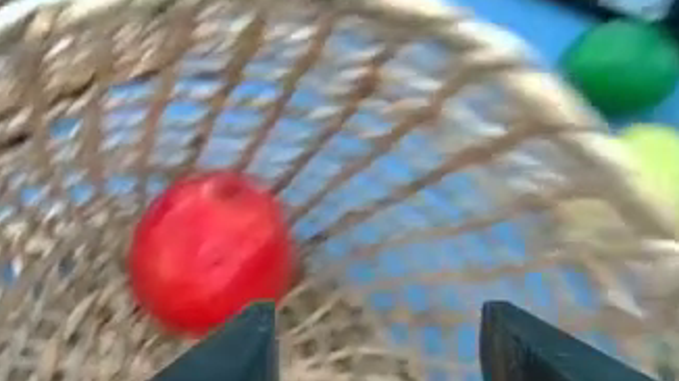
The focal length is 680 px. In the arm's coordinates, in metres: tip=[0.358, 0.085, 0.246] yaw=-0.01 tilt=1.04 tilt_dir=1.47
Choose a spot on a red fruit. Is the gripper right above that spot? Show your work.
Red fruit: pixel (209, 248)
Where the gripper would land: below the image
Error right in the image ~ -0.035 m
Error up in the image ~ 0.133 m
Image right, in the arm's axes = (cos(yaw), sin(yaw)) = (cos(-0.01), sin(-0.01)) = (1.000, -0.010)
Image up, in the arm's axes = (-sin(yaw), cos(yaw)) = (0.010, 1.000)
Move = error right * image right + error up * image up = -0.035 * (1.000, -0.010) + 0.133 * (0.010, 1.000) = (-0.034, 0.133) m
New position = tip + move = (0.358, 0.085) + (-0.034, 0.133) = (0.324, 0.218) m
Distance to move = sqrt((-0.034)**2 + 0.133**2) = 0.137 m
Lined up (within 0.02 m)? 0.137 >= 0.02, so no
